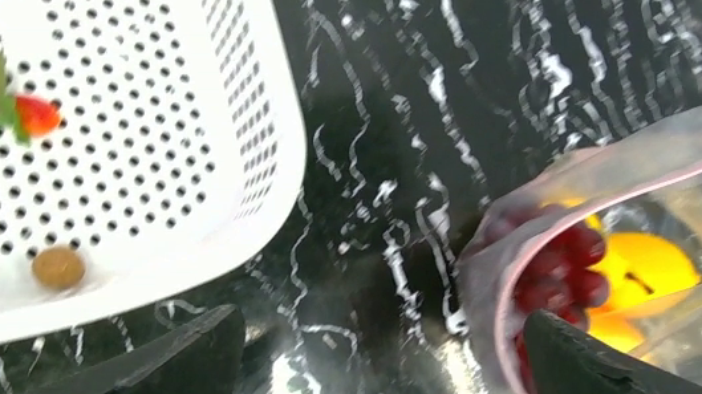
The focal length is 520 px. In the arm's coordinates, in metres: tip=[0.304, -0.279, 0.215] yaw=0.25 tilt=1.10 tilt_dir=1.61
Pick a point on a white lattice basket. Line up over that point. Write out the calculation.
White lattice basket: pixel (169, 174)
Where the gripper would land: (261, 344)
Offset right in the picture ≈ -0.065 m
Offset up in the picture ≈ 0.102 m
Picture right, in the arm's axes = (cos(yaw), sin(yaw)) = (cos(0.25), sin(0.25)) = (0.969, 0.247)
Picture up, in the arm's axes = (-sin(yaw), cos(yaw)) = (-0.247, 0.969)
Move = offset right · picture right + offset up · picture up = -0.065 · (0.969, 0.247) + 0.102 · (-0.247, 0.969) = (-0.088, 0.083) m
Goal = tip + move = (0.304, -0.279) + (-0.088, 0.083) = (0.216, -0.196) m
Length of the move = √((-0.088)² + 0.083²) = 0.121 m
Already lined up (within 0.02 m)? 0.121 ≥ 0.02, so no
